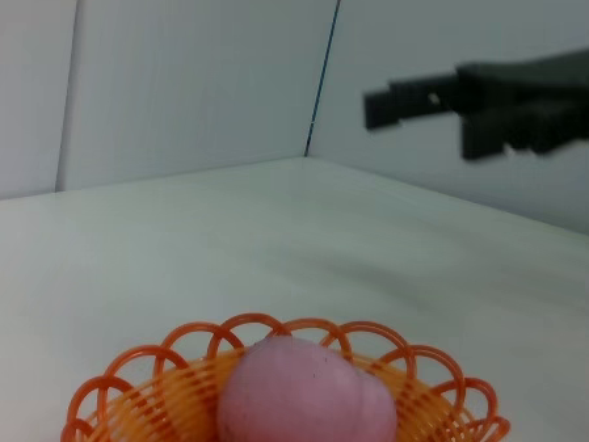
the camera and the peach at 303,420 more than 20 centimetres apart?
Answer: yes
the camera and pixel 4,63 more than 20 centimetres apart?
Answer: yes
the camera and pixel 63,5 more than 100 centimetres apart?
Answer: no
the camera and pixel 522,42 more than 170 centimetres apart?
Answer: no
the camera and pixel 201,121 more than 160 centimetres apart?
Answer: no
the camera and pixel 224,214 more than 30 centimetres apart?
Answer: yes
